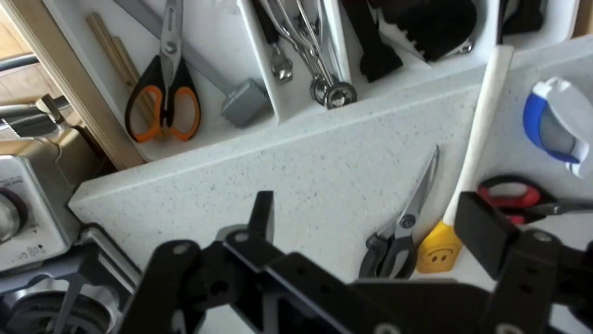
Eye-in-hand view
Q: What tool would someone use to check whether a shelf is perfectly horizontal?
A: A spirit level
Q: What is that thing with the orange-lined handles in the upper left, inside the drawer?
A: It is a pair of scissors.
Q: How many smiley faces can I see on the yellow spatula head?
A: There is one smiley face on it.
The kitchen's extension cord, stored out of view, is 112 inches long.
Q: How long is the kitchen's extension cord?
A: 112 inches
Q: quick q: the speckled pale table at (208, 195) under 500 mm from the cam?
A: yes
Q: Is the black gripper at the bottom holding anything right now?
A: No, the gripper doesn't appear to be holding anything.
Q: Distance between the point at (97, 29) and the grey mallet at (246, 103) please
Use a full sentence.
A: A straight line from the point at (97, 29) to the grey mallet at (246, 103) would be 184 mm long.
